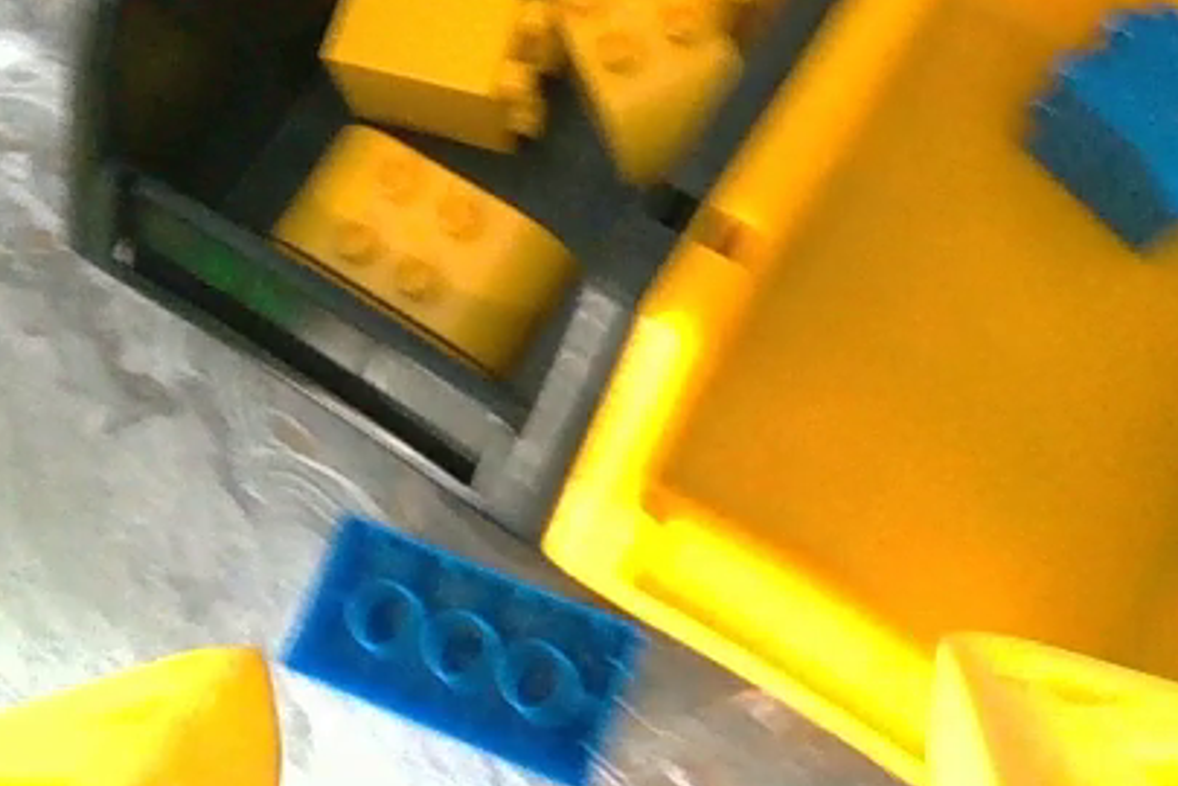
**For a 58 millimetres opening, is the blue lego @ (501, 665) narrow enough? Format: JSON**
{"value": true}

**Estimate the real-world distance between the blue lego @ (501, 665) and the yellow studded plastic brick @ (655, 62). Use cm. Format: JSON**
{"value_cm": 13.1}

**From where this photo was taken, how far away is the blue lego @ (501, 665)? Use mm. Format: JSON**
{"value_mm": 218}

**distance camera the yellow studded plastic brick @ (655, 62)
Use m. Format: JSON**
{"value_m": 0.254}

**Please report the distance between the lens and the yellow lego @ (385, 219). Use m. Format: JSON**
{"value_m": 0.246}

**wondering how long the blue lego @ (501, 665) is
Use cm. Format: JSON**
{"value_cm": 6.2}

